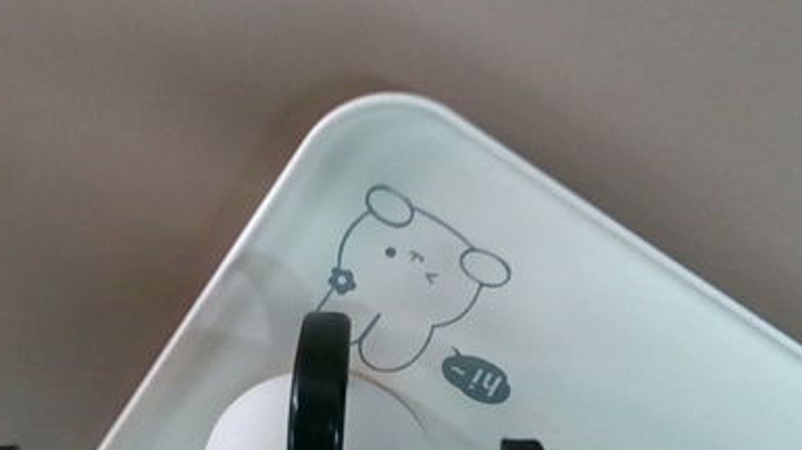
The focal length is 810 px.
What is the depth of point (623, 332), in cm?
29.2
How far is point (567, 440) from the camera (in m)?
0.305
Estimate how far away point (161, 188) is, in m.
0.291
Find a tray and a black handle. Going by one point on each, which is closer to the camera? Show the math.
Tray: pixel (503, 303), depth ≈ 29.3 cm
Black handle: pixel (317, 407), depth ≈ 23.1 cm
Comparison: 23.1 < 29.3
Closer to the camera: black handle
